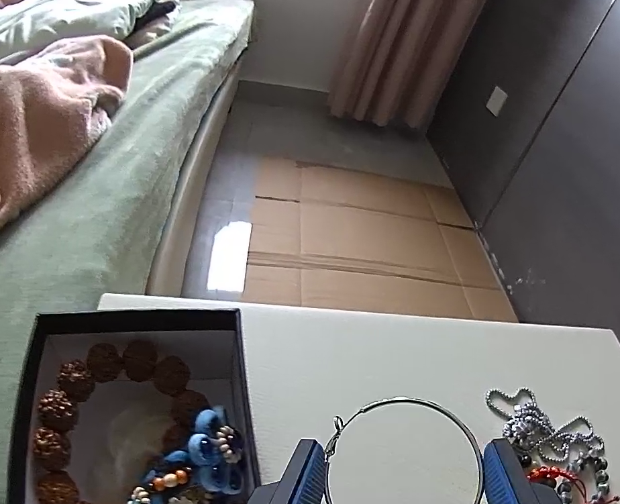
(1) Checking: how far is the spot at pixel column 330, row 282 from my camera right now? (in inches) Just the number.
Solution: 37.2
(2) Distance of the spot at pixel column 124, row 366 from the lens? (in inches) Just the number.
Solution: 7.0
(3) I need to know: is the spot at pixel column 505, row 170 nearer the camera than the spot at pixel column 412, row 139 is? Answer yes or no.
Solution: Yes
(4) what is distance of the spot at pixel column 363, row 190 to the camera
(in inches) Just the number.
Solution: 50.1
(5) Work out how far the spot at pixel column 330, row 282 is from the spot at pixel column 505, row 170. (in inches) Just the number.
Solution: 24.8
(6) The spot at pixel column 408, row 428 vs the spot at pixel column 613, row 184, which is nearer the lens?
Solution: spot at pixel column 408, row 428
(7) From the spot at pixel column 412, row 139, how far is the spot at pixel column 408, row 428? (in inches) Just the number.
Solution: 62.8
